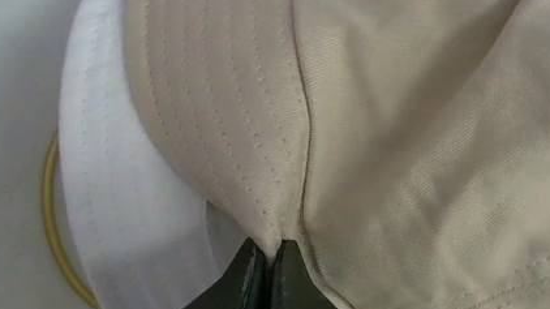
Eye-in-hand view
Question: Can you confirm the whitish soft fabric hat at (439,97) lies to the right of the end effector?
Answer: Yes.

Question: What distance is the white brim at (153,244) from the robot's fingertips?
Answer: Approximately 3.6 cm.

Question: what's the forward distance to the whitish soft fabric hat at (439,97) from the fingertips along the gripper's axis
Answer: Approximately 4.1 cm.

